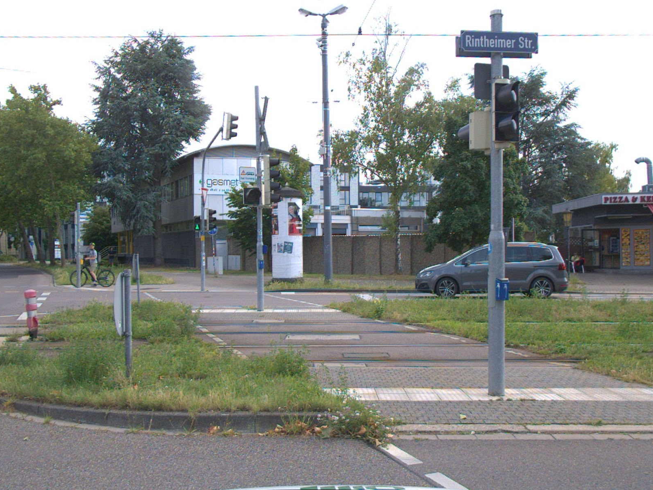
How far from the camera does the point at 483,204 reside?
31446mm

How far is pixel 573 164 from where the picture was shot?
5846 cm

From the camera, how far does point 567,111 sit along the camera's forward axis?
6214 cm

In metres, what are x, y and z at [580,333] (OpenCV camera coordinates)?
(4.21, 1.39, 10.98)

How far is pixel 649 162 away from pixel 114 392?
3555 centimetres

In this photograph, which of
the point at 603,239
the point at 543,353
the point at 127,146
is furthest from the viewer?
the point at 127,146

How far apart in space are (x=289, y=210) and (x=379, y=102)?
902cm

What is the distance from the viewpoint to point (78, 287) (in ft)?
89.1

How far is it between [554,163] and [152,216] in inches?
1403

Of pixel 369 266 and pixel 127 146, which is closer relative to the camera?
pixel 369 266

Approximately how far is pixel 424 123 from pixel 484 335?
79.7ft

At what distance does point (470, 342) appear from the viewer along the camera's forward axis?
10.6 metres

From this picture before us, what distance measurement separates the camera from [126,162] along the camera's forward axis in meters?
56.1

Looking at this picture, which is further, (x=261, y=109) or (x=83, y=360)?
(x=261, y=109)

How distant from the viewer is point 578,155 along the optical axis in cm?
5687

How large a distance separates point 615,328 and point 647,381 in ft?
16.0

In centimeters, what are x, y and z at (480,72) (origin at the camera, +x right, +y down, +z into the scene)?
(155, -166, 665)

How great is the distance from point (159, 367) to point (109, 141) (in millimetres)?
46097

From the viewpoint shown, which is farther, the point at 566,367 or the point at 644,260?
the point at 644,260

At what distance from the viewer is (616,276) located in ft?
106

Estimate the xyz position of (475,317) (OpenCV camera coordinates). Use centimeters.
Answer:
(314, 145, 1397)

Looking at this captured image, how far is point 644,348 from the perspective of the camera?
964 centimetres

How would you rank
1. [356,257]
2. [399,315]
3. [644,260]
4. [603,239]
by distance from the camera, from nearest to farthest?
[399,315]
[644,260]
[603,239]
[356,257]
